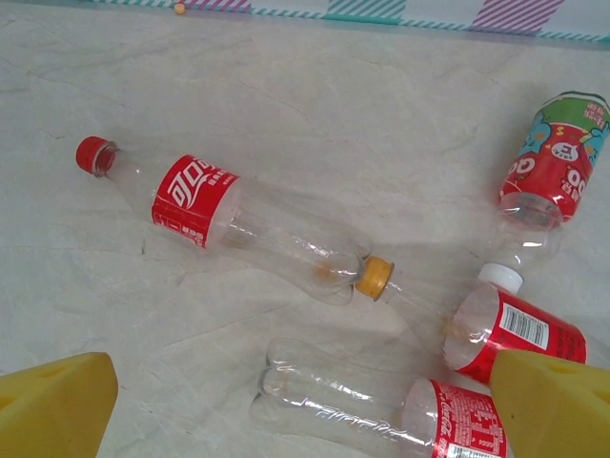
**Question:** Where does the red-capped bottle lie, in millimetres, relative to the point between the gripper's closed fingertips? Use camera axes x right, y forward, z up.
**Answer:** (-71, 174, 53)

